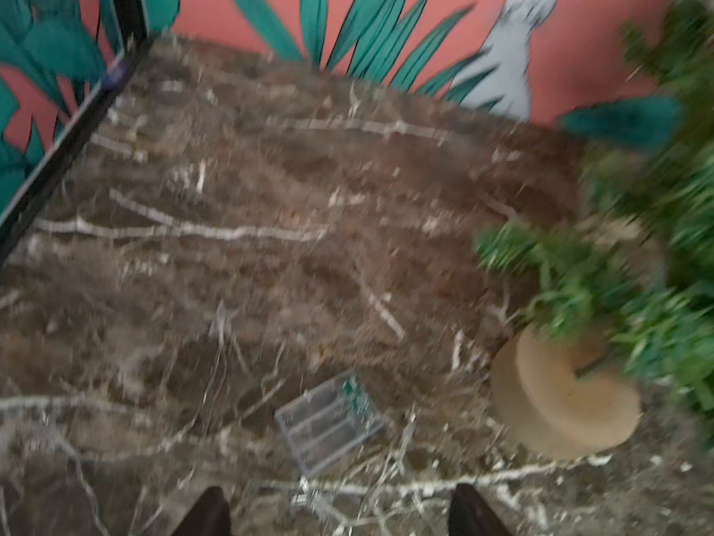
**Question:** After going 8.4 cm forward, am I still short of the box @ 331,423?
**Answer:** yes

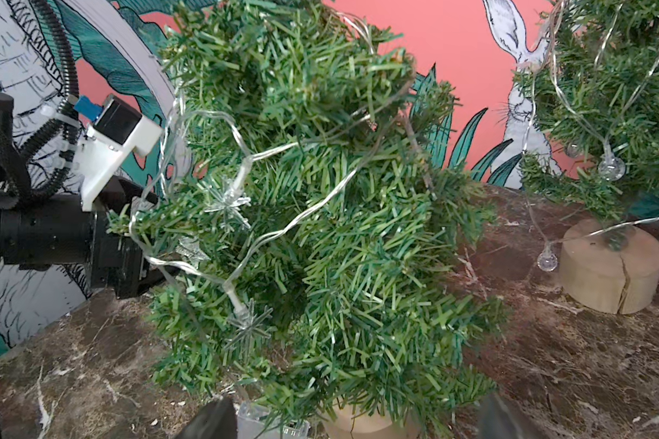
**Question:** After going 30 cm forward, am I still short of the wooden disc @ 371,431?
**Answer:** no

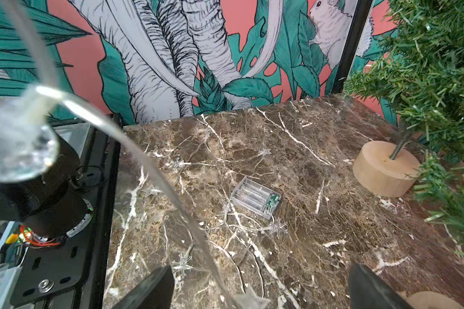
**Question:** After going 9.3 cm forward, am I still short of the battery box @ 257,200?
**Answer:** yes

